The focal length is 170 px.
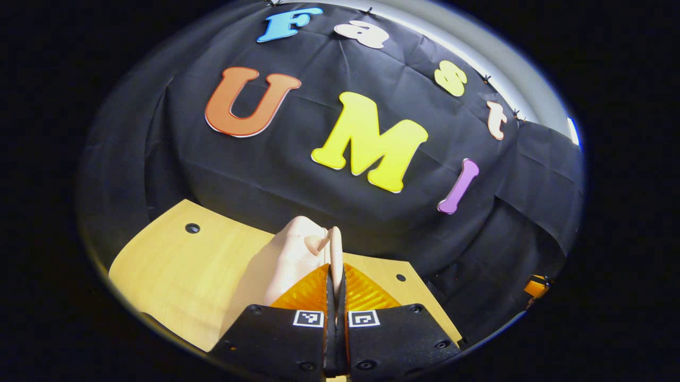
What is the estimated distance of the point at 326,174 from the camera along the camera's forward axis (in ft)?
1.72

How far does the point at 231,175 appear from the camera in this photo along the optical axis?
477mm

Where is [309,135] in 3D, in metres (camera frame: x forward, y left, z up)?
(0.479, 0.090, 0.198)

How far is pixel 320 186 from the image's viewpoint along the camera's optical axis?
532mm

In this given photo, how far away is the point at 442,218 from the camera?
2.159ft

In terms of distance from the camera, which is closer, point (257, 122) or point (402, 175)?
point (257, 122)

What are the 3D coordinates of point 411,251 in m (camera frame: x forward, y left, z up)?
(0.707, -0.344, -0.319)

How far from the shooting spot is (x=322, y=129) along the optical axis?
47.8cm

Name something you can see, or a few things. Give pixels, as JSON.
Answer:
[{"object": "table", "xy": [186, 265]}, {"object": "suitcase lid", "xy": [295, 260]}]

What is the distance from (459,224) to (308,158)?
79.1cm

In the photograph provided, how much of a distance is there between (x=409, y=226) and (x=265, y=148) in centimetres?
63.0

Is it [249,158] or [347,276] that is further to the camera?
[249,158]

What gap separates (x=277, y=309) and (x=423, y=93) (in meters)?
0.74

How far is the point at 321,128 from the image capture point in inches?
18.78

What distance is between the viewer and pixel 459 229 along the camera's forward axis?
69.9cm

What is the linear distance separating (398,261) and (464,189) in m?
0.50

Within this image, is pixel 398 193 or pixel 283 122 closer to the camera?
pixel 283 122

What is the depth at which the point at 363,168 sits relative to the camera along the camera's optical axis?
53.3cm
